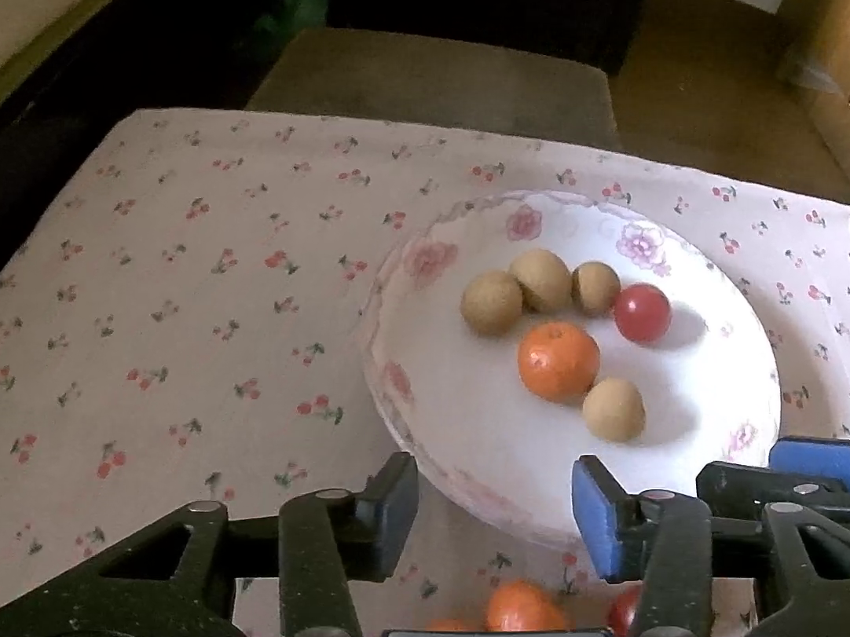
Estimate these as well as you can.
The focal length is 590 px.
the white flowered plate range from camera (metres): 0.217
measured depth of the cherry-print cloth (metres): 0.247
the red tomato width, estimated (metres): 0.028
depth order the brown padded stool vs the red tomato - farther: brown padded stool
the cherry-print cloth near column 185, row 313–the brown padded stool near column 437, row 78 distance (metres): 0.277
